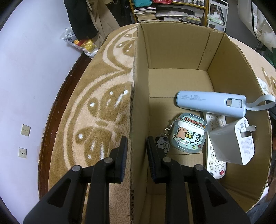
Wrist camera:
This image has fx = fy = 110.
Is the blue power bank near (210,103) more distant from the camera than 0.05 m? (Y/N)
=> Y.
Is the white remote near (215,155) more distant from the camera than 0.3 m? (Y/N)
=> N.
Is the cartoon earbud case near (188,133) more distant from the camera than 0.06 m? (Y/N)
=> Y.
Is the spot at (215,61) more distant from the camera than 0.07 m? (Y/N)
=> Y.
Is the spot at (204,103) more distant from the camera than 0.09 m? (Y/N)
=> Y.
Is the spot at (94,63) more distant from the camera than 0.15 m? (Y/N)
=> Y.
